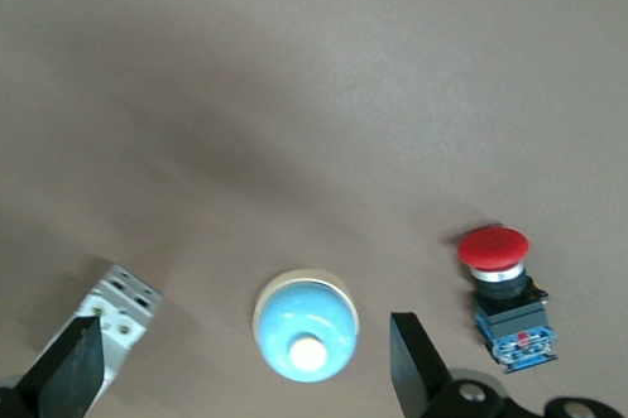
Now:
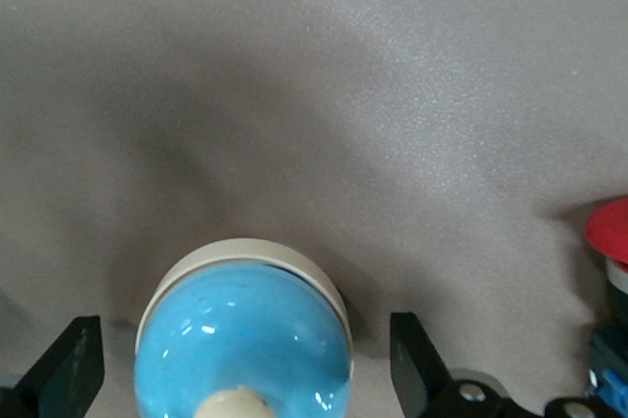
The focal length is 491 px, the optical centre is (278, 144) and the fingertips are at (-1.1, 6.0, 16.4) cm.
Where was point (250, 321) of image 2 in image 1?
[307, 308]
